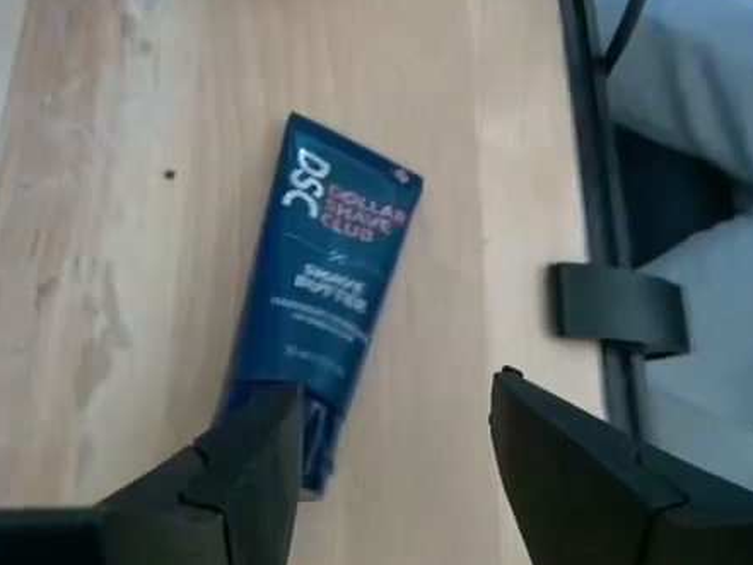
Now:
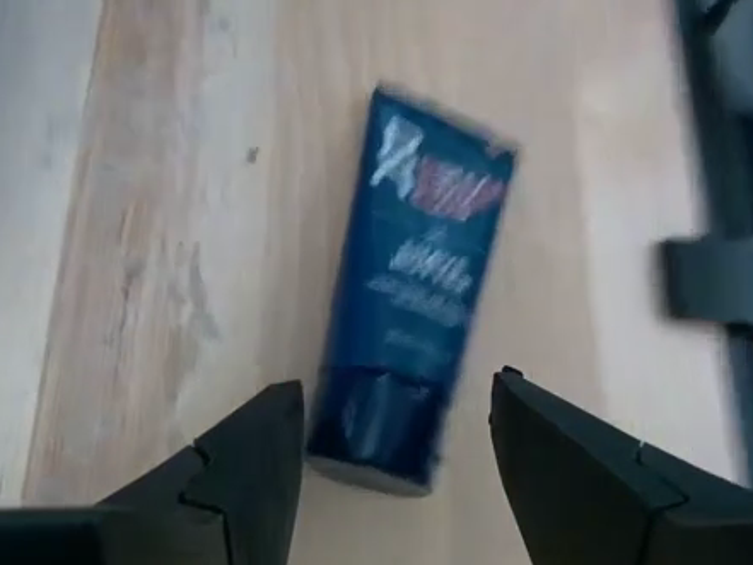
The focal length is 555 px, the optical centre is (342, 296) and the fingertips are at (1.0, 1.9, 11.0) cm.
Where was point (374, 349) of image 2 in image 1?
[277, 363]
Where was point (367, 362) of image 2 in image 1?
[270, 376]
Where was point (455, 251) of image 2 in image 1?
[359, 270]
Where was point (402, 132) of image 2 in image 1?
[314, 156]
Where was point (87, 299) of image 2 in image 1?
out of view
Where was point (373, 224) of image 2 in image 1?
[282, 243]
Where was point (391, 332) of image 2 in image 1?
[289, 347]
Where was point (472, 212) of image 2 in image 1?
[378, 232]
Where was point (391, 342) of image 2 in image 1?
[290, 357]
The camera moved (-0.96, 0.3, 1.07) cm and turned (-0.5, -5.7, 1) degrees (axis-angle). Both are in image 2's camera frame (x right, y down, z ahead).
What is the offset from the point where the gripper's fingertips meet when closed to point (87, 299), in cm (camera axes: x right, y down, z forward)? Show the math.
Same point in image 1: out of view, so can't triangulate
Estimated depth ≈ 12.6 cm
Right of the camera = (x − centre x) × depth / focal length = (87 − 342) × 12.6 / 555 = -5.8 cm
Down from the camera = (y − centre y) × depth / focal length = (299 − 296) × 12.6 / 555 = 0.1 cm
From the fingertips = (right, down, depth) − fingertips = (-5.8, 0.1, 12.6) − (1.0, 1.9, 11.0) = (-6.8, -1.8, 1.6) cm
If I closed now, would that point be between the fingertips? no
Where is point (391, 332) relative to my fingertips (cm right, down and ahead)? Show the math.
Same point in image 1: (289, 347)
Lens distortion: small
Corrected for the turn = (289, 347) rotated by (0.5, 5.7, -1) degrees = (345, 342)
Disparity in x = 345 − 391 = -46 px
Pixels from centre = 345 − 342 = 3 px
Depth = (focal length × move right − pixels from centre × move ahead) / disparity = (555 × (-0.96) − 3 × 1.07) / (-46) = (-532.8 − 3.21) / (-46) = -536.01 / (-46) = 11.7 cm
Right of the camera = (x − centre x) × depth / focal length = (391 − 342) × 11.7 / 555 = 1.0 cm
Down from the camera = (y − centre y) × depth / focal length = (332 − 296) × 11.7 / 555 = 0.8 cm
From the fingertips = (right, down, depth) − fingertips = (1.0, 0.8, 11.7) − (1.0, 1.9, 11.0) = (0.0, -1.1, 0.7) cm
If I closed now, would that point be between the fingertips? maybe
